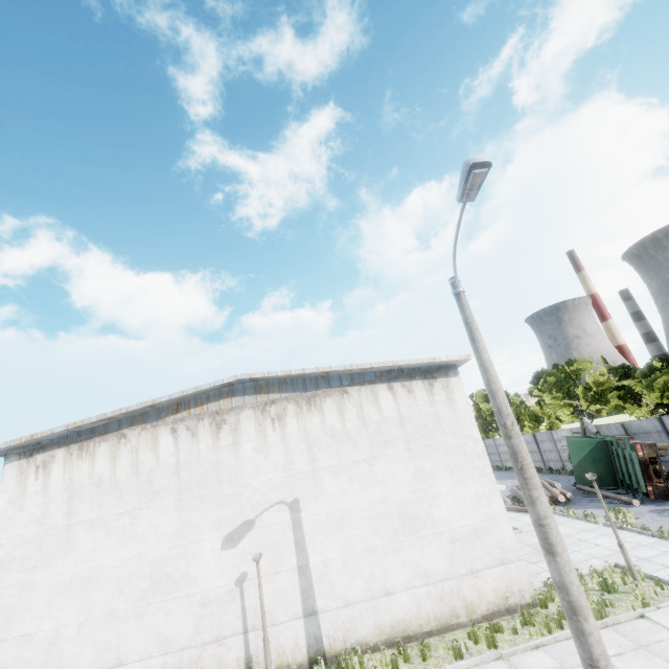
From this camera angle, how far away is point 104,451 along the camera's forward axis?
11.6m

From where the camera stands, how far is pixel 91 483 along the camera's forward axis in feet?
36.9

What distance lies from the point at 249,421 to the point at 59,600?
7.42 m

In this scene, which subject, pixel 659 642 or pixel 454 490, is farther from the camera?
pixel 454 490

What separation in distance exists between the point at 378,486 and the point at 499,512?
4.12 m

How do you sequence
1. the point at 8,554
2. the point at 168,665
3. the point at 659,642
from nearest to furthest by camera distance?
1. the point at 659,642
2. the point at 168,665
3. the point at 8,554

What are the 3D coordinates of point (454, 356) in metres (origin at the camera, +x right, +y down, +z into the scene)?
(4.50, 0.85, 12.58)

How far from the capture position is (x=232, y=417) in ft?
39.8

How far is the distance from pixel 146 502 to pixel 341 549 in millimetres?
6588

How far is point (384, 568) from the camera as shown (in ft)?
34.9

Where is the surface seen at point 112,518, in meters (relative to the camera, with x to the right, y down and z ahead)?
(-7.23, 6.01, 10.89)

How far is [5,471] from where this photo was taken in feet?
37.0

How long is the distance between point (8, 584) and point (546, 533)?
14.9 metres

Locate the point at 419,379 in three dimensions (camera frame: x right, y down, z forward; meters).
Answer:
(3.27, 1.74, 12.84)

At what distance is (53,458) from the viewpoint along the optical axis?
11469mm

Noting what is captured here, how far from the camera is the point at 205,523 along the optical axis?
35.9 feet

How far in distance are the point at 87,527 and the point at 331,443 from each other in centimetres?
829

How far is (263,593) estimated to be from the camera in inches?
406

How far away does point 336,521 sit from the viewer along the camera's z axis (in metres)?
11.1

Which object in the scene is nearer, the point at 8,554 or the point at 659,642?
the point at 659,642

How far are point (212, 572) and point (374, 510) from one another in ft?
17.8

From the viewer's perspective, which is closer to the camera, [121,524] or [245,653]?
[245,653]

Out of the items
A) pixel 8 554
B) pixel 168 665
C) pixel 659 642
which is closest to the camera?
pixel 659 642
